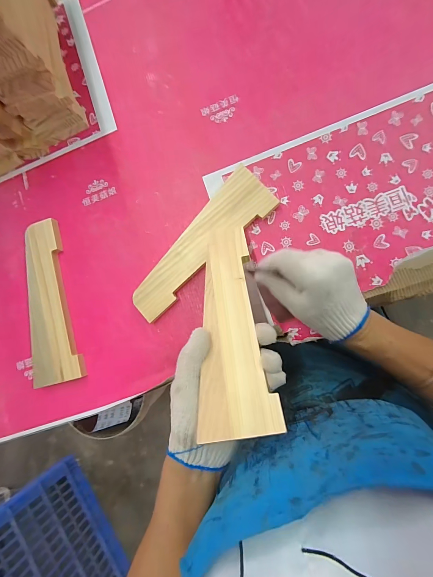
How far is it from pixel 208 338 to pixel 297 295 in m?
0.111

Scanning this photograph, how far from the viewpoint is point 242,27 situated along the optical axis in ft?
1.388

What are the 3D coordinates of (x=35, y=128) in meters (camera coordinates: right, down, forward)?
(-0.269, -0.237, 0.409)

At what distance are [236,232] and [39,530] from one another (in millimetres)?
1270

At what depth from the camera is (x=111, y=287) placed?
0.414m

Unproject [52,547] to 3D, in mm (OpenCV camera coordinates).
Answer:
(-564, 892, 949)

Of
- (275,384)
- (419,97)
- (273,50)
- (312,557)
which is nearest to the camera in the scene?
(312,557)

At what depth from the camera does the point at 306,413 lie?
30.6 cm

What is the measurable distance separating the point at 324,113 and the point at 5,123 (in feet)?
1.464

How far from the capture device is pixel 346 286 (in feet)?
0.997

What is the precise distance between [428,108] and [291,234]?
0.242m

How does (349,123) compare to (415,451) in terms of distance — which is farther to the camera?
(349,123)

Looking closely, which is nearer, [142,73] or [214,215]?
[214,215]

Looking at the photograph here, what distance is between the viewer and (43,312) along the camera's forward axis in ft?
1.347

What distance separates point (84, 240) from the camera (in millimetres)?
426

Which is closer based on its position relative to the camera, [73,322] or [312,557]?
[312,557]

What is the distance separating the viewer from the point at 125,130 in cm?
42.7

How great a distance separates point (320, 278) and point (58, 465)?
1378mm

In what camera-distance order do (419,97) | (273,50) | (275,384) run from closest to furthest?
1. (275,384)
2. (419,97)
3. (273,50)

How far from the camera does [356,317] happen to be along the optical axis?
306mm

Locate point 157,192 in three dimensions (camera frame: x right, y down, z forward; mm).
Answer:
(-89, -145, 416)

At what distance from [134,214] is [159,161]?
0.088 m

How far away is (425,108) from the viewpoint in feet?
1.200
